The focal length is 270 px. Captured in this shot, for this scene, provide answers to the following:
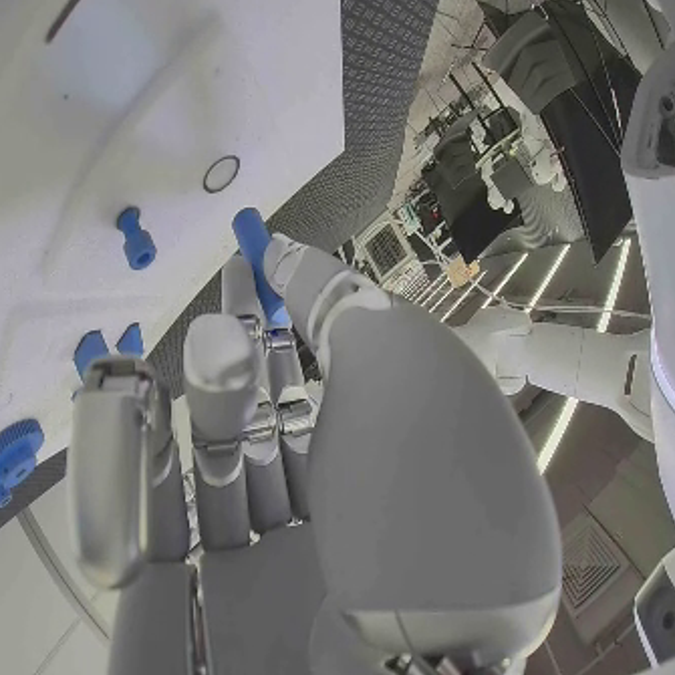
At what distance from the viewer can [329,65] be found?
126 mm

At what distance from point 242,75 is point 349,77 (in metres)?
0.084

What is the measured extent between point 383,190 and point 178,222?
1.368ft

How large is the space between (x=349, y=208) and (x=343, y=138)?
214 millimetres

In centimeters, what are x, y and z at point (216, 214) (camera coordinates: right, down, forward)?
(-8.0, -6.6, 16.5)

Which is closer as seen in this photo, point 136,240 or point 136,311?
point 136,240

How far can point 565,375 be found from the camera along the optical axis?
31.2cm

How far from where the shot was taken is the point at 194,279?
0.210 metres

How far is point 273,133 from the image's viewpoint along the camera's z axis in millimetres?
143

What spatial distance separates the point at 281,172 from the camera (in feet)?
0.611

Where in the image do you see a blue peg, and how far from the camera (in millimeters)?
(133,234), 96 millimeters

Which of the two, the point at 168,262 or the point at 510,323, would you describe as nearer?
the point at 168,262

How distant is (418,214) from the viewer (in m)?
3.064

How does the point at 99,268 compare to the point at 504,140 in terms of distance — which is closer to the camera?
the point at 99,268

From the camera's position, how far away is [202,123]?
99mm

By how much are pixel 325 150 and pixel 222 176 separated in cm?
10.3

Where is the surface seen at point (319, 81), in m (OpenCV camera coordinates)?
(-0.011, -0.120, 0.133)

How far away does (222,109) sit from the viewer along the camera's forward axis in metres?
0.102
